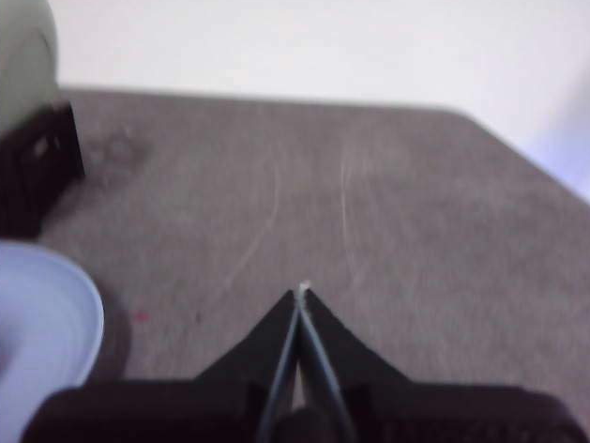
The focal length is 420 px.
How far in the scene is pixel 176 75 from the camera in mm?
695

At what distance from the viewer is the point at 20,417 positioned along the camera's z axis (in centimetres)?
21.4

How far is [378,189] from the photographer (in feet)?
1.525

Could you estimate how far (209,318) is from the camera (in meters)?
0.284

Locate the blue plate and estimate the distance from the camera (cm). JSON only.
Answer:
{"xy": [36, 342], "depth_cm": 25.4}

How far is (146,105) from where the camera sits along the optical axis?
0.628 meters

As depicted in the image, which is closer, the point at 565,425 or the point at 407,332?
the point at 565,425

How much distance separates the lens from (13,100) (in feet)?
1.056

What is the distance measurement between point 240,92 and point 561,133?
0.601 meters

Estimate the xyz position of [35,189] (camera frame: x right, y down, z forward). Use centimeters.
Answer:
(-20.9, -2.6, 34.5)

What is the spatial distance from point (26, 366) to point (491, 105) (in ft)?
2.577

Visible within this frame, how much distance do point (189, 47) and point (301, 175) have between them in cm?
35.0

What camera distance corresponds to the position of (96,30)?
2.129 ft

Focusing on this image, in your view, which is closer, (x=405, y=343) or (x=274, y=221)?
(x=405, y=343)

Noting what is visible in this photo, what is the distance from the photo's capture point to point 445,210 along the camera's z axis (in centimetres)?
43.5

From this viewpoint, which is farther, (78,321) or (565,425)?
(78,321)

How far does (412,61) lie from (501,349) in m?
0.570

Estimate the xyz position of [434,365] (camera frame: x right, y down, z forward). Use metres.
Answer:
(0.087, 0.090, 0.265)
